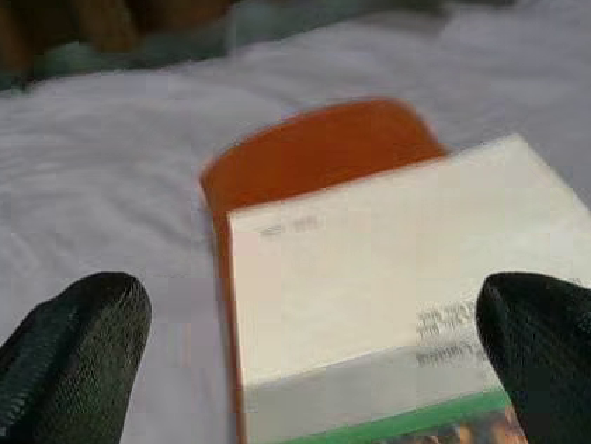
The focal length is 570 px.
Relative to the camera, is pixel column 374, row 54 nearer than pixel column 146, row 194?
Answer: nope
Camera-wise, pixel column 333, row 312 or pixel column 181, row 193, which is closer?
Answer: pixel column 333, row 312
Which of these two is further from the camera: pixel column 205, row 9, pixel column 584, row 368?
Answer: pixel column 205, row 9
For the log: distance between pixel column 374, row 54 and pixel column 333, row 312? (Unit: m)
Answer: 0.66 m
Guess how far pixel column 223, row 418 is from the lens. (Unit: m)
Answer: 0.39 m
